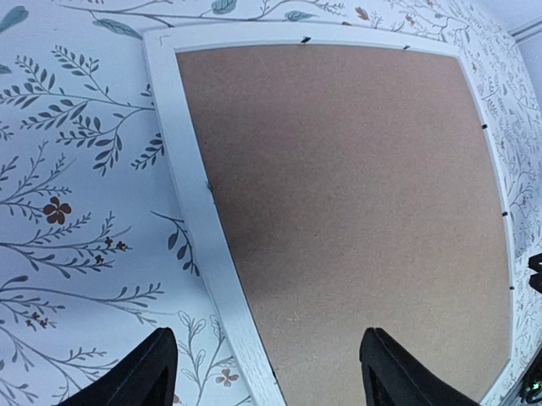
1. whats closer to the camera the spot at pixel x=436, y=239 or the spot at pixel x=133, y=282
The spot at pixel x=133, y=282
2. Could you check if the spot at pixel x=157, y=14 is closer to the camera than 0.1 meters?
Nope
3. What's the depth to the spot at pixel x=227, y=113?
~0.149 meters
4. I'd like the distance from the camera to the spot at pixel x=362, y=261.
~0.170 meters
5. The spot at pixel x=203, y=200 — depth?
~0.145 meters
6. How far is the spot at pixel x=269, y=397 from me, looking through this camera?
~0.141 meters
